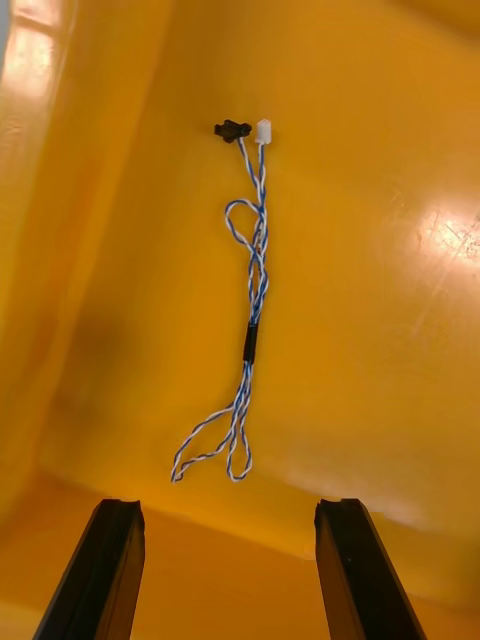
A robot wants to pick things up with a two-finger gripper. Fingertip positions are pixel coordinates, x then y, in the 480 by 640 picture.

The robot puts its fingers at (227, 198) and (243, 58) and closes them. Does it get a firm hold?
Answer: Yes

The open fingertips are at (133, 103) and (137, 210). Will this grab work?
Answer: No

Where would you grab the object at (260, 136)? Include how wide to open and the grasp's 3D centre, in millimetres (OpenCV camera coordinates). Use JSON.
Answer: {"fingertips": [[242, 90], [246, 174]], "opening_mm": 33, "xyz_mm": [6, -79, 167]}

